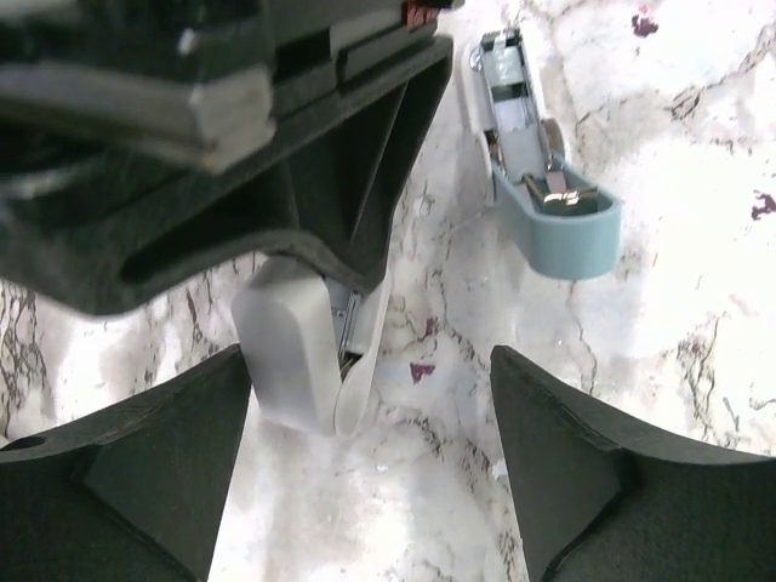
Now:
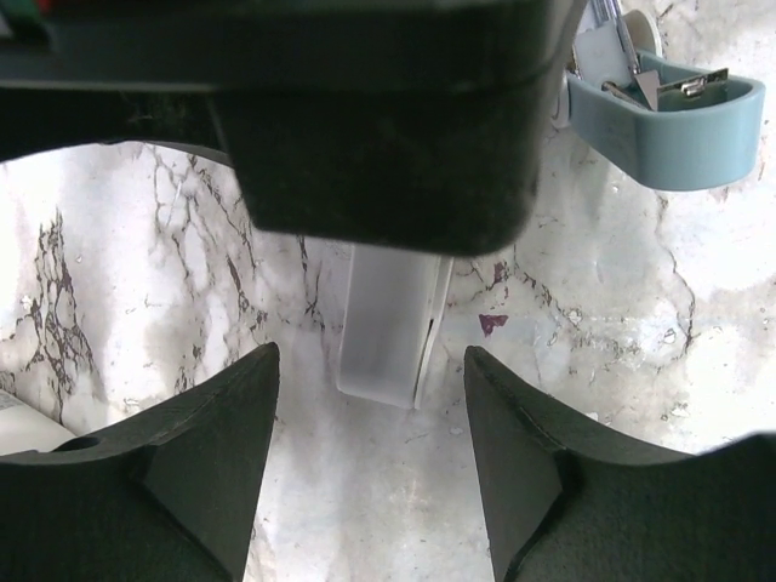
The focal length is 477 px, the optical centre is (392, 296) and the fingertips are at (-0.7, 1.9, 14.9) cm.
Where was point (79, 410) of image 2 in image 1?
[25, 424]
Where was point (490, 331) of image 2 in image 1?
[419, 379]
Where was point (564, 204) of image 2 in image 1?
[490, 272]
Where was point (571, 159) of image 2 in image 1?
[499, 234]
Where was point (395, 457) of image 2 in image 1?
[324, 489]
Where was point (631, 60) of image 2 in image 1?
[547, 158]
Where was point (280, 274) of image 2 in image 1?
[233, 311]
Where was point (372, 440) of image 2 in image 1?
[305, 472]
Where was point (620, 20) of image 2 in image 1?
[541, 124]
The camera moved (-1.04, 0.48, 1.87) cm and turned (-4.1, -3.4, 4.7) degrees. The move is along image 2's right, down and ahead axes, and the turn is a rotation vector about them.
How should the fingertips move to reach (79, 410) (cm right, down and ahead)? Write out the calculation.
Match in image 1: (25, 424)
Lens distortion: small
Corrected for the turn = (25, 424) rotated by (4.1, 3.4, -4.7) degrees = (84, 410)
Shift in x = 84 - 79 = 5 px, too small to triangulate
Estimated depth: about 18.6 cm
Right of the camera: about -12.4 cm
Down from the camera: about 4.5 cm
From the fingertips = (right, down, depth) - fingertips = (-12.4, 4.5, 18.6) - (-0.7, 1.9, 14.9) = (-11.7, 2.6, 3.7) cm
If I closed now, would that point be between the fingertips? no
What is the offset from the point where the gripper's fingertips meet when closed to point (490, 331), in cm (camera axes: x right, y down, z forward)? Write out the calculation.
Match in image 1: (419, 379)
Lens distortion: small
Corrected for the turn = (419, 379) rotated by (4.1, 3.4, -4.7) degrees = (452, 341)
Shift in x = 452 - 490 = -38 px
Pixels from centre = 452 - 392 = 60 px
Depth = (focal length * move right - pixels from centre * move ahead) / shift = (477 * (-1.04) - 60 * 1.87) / (-38) = (-496.08 - 112.2) / (-38) = -608.28 / (-38) = 16.0 cm
Right of the camera = (x - centre x) * depth / focal length = (490 - 392) * 16.0 / 477 = 3.3 cm
Down from the camera = (y - centre y) * depth / focal length = (331 - 296) * 16.0 / 477 = 1.2 cm
From the fingertips = (right, down, depth) - fingertips = (3.3, 1.2, 16.0) - (-0.7, 1.9, 14.9) = (4.0, -0.7, 1.1) cm
If I closed now, would that point be between the fingertips? maybe
